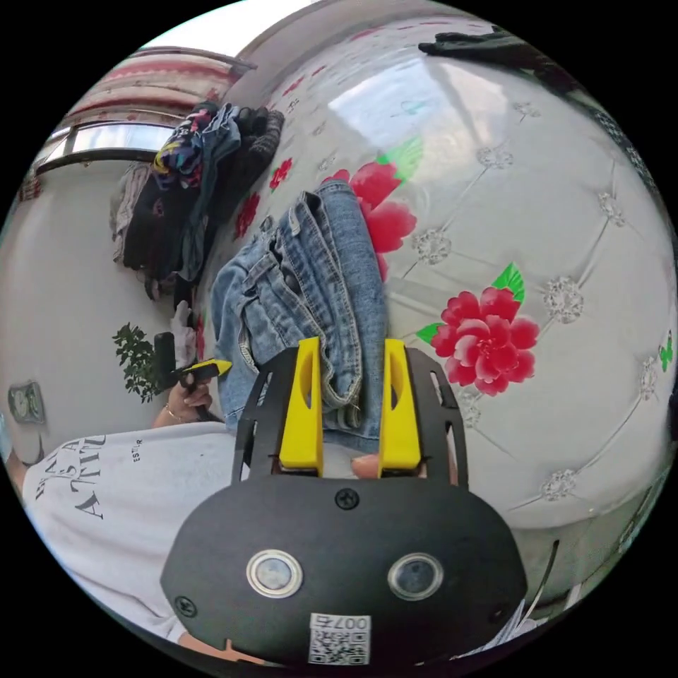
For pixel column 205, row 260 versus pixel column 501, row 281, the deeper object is pixel column 205, row 260.
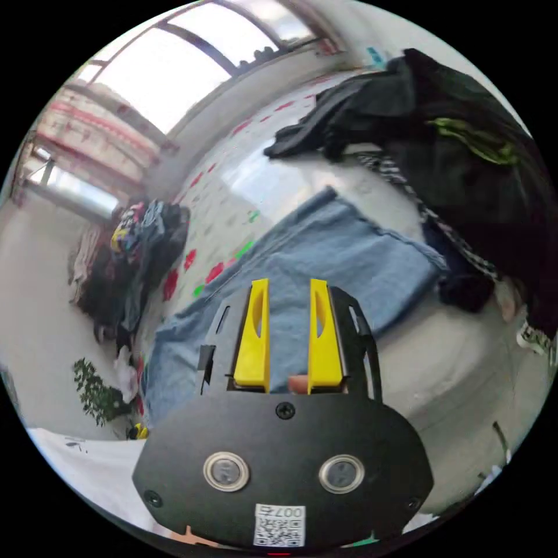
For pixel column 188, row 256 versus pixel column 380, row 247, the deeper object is pixel column 188, row 256.
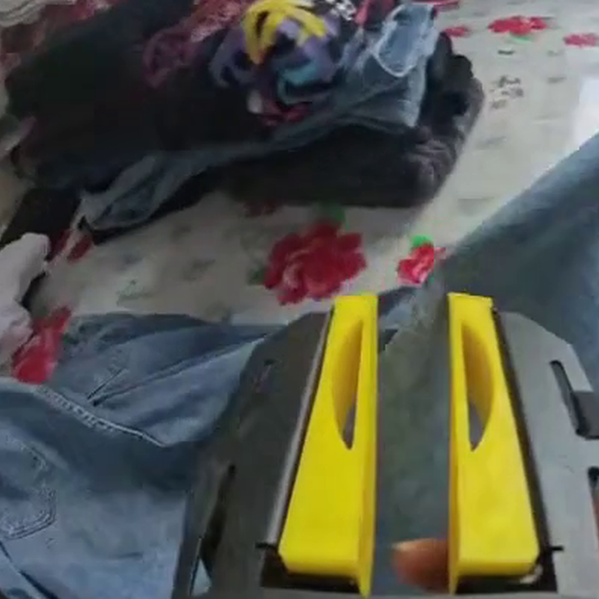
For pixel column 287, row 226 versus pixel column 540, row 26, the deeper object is pixel column 540, row 26.
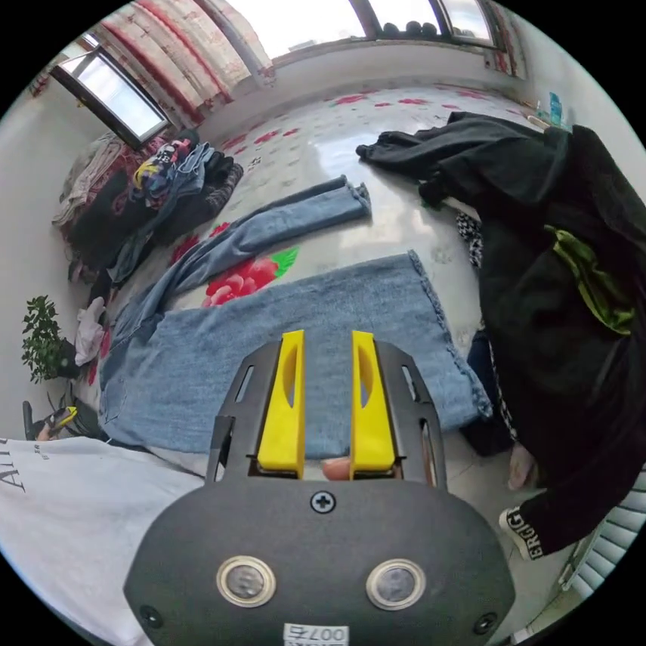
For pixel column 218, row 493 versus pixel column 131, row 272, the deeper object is pixel column 131, row 272.
